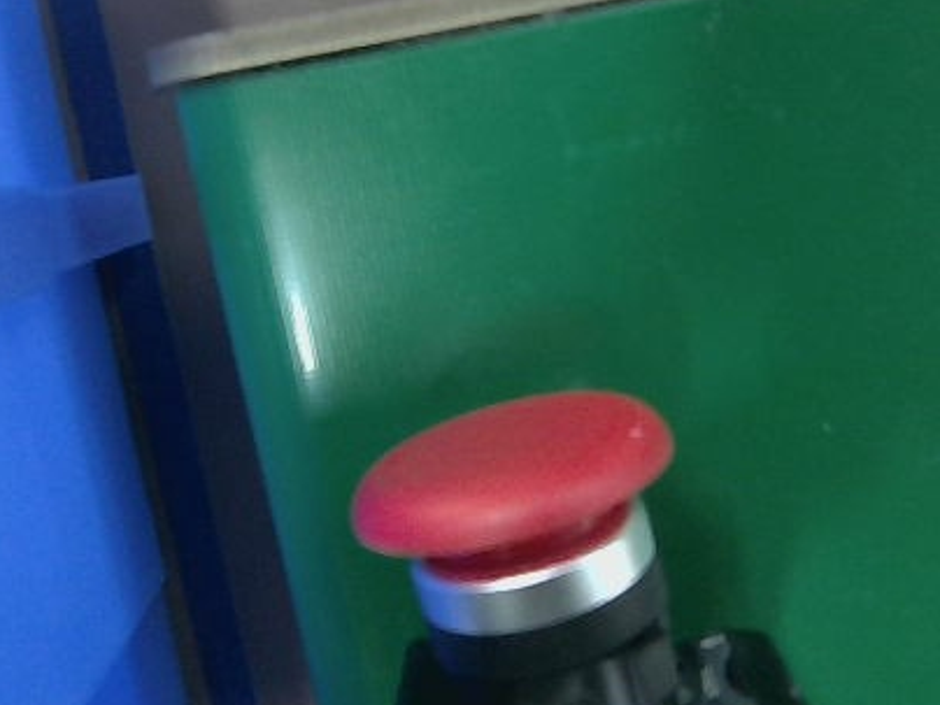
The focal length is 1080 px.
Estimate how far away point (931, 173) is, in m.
0.155
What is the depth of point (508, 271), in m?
0.155
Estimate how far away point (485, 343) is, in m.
0.157
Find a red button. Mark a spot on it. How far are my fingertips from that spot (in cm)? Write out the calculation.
Where the fingertips would meet: pixel (585, 703), depth ≈ 16.0 cm
Red button: pixel (508, 475), depth ≈ 13.0 cm
Ahead = object depth − fingertip depth = 13.0 − 16.0 = -3.0 cm
Right of the fingertips ≈ -1.2 cm
Down from the fingertips ≈ -3.8 cm
Total distance = √(ahead² + right² + down²) = √((-3.0)² + (-1.2)² + (-3.8)²) = 5.0 cm
